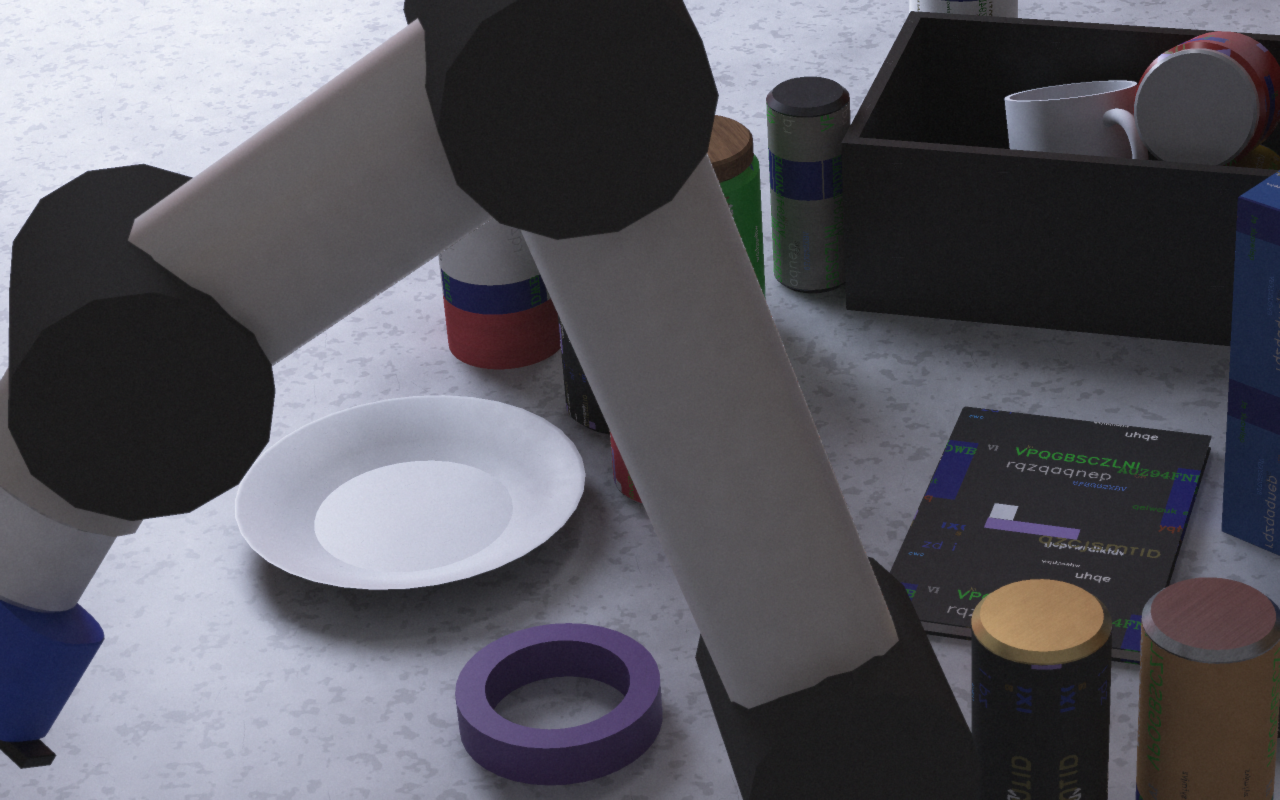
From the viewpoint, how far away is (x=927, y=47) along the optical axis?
77.82 inches

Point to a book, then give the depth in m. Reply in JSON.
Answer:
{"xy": [1051, 516], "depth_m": 1.647}

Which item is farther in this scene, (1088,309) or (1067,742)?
(1088,309)

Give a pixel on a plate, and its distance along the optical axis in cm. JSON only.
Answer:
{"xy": [410, 492], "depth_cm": 172.0}

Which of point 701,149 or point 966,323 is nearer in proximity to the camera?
point 701,149

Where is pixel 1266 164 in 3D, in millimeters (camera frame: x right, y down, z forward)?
(408, -153, 1899)

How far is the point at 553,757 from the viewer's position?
1.48 m

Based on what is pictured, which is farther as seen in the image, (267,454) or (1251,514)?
(267,454)

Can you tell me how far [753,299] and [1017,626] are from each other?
295 millimetres

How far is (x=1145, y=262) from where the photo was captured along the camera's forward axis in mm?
1796

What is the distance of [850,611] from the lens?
4.016 ft

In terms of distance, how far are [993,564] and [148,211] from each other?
2.042ft

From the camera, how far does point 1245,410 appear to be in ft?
5.21

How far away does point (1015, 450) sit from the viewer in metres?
1.71

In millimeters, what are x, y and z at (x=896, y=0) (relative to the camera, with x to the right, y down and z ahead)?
(201, -313, 2283)

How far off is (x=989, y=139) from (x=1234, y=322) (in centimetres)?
46.1

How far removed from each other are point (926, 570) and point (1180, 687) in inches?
10.63

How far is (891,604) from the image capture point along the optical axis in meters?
1.29

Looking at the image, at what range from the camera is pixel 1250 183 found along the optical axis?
1.75 m
